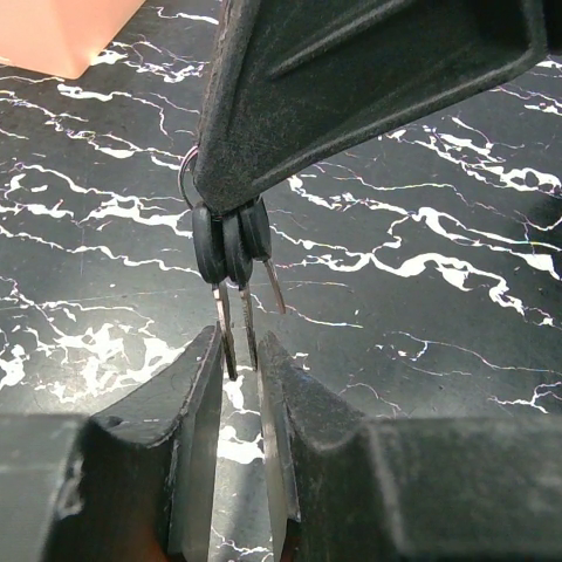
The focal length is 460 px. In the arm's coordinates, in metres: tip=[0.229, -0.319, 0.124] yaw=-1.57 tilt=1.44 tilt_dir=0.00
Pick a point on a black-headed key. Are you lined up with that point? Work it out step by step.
Black-headed key: at (207, 228)
Going straight down, the gripper lands at: (236, 434)
Offset right in the picture ≈ -0.009 m
Offset up in the picture ≈ 0.011 m
Picture right, in the arm's axes = (cos(yaw), sin(yaw)) = (cos(-1.57), sin(-1.57)) = (0.001, -1.000)
Picture up, in the arm's axes = (-sin(yaw), cos(yaw)) = (1.000, 0.001)
Move = offset right · picture right + offset up · picture up = -0.009 · (0.001, -1.000) + 0.011 · (1.000, 0.001) = (0.011, 0.009) m
Goal = tip + move = (0.229, -0.319) + (0.011, 0.009) = (0.240, -0.310) m
Length of the move = √(0.011² + 0.009²) = 0.014 m
Lined up (within 0.02 m)? 0.014 < 0.02, so yes
